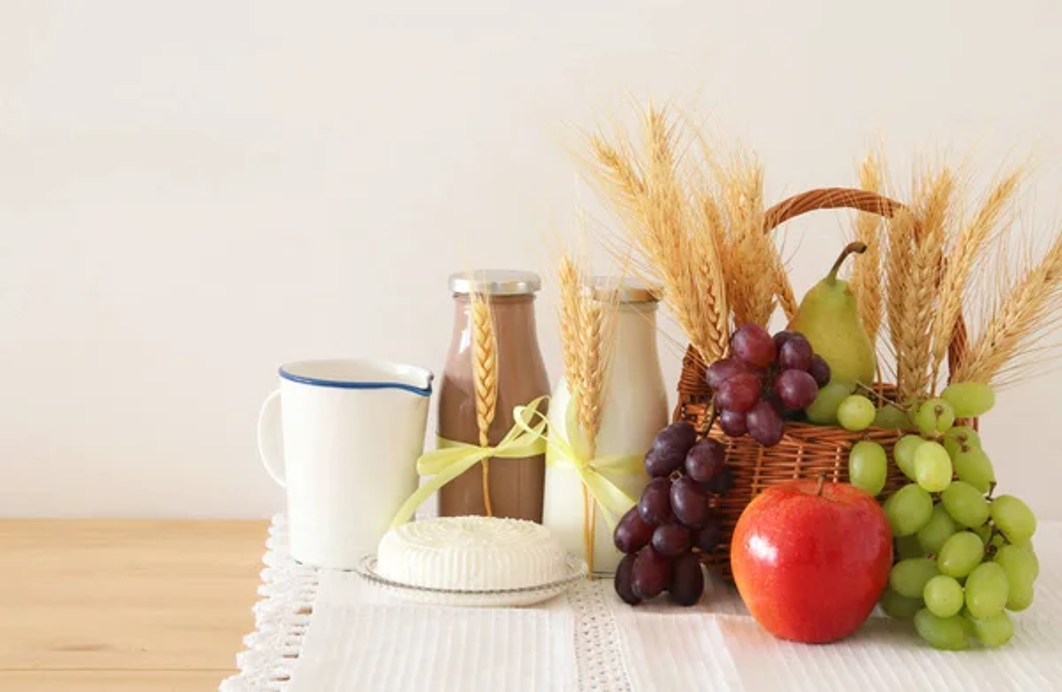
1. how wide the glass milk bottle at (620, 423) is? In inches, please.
2.5 inches
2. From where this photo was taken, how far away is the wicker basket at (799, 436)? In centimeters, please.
122.6 centimeters
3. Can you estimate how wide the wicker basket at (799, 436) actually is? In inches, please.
6.5 inches
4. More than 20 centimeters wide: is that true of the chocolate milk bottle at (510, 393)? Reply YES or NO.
NO
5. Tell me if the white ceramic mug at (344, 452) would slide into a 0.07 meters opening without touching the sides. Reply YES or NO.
NO
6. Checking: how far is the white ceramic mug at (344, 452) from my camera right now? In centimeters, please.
128.6 centimeters
